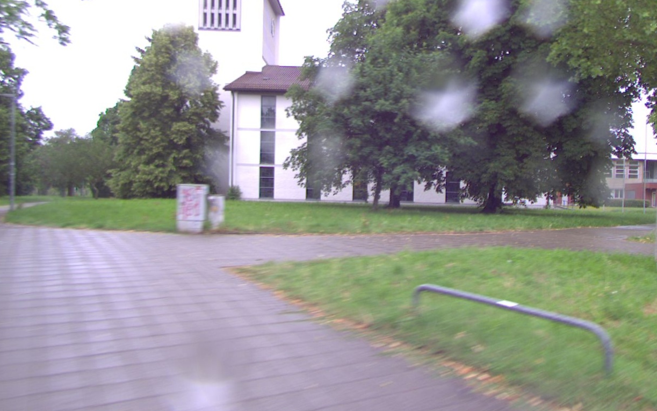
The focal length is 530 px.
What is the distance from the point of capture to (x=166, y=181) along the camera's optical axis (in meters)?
46.1

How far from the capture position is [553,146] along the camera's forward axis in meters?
26.2

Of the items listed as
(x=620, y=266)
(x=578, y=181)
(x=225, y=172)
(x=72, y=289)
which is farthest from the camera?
(x=225, y=172)

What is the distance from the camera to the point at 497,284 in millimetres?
6891

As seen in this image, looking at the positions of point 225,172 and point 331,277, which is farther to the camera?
point 225,172

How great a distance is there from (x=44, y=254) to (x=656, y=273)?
9552mm

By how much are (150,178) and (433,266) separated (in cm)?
4081

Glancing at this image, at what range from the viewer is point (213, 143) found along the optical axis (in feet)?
167

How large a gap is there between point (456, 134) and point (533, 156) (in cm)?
532

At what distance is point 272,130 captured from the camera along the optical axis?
47155 millimetres

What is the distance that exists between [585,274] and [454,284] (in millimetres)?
2688

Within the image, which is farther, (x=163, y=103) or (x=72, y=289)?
(x=163, y=103)

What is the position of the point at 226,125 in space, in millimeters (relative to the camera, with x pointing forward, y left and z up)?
(55072, 10241, 7774)

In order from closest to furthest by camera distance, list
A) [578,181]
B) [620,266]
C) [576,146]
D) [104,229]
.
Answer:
[620,266] → [104,229] → [576,146] → [578,181]

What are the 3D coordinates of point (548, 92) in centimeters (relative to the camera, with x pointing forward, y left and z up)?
(2380, -1013, 498)

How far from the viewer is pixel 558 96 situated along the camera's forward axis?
24.5 metres

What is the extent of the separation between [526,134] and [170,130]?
32.0 meters

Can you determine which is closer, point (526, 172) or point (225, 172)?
point (526, 172)

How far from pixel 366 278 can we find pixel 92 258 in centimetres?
398

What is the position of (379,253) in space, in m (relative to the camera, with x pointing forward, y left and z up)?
(9.12, -0.89, -0.79)

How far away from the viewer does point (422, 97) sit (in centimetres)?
2021

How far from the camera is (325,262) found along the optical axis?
762 centimetres

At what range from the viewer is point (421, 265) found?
26.6 feet
